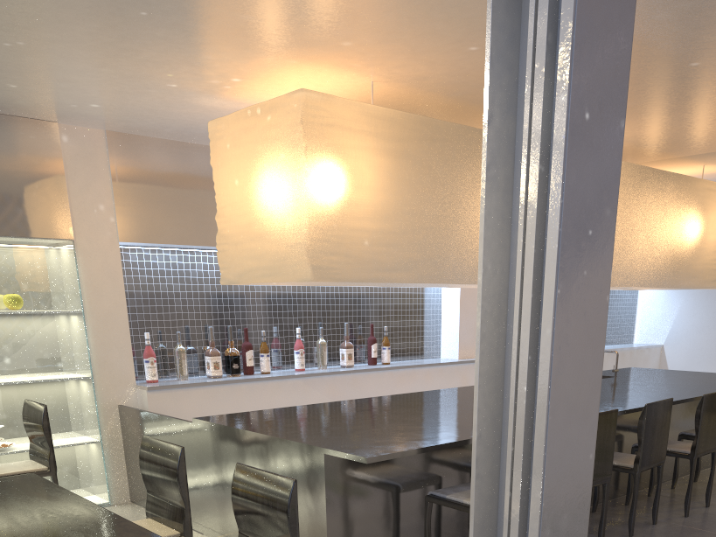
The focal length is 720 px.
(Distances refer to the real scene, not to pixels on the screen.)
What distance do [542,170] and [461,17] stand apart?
607 mm

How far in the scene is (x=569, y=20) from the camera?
1.17 m

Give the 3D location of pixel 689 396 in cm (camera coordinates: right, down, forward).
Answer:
(120, 43, 260)

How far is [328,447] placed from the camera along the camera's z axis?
1.71m

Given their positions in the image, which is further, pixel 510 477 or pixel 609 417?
pixel 609 417

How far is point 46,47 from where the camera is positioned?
75.2 inches

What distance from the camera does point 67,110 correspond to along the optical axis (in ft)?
8.08

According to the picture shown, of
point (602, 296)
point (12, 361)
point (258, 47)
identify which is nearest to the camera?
point (602, 296)

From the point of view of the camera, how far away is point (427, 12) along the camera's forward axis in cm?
168

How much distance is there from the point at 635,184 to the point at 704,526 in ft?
4.22

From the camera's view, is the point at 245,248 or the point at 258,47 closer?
the point at 258,47

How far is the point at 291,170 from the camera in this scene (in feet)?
6.51

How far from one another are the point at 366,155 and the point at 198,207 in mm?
1022

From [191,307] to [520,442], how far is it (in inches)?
80.2

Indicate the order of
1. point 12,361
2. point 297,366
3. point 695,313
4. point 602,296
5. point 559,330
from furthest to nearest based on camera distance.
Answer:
point 695,313 → point 297,366 → point 12,361 → point 602,296 → point 559,330

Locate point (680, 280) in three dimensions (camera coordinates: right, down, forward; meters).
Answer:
(1.34, 0.04, 3.16)

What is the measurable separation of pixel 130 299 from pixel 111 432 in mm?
501

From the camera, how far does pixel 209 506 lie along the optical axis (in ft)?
7.05

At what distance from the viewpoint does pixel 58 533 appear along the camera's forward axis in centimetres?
121

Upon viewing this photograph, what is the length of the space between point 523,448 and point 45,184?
193 centimetres

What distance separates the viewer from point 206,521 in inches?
85.3

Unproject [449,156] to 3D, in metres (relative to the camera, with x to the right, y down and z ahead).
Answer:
(0.26, -0.29, 2.27)

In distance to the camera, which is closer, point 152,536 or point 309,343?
point 152,536
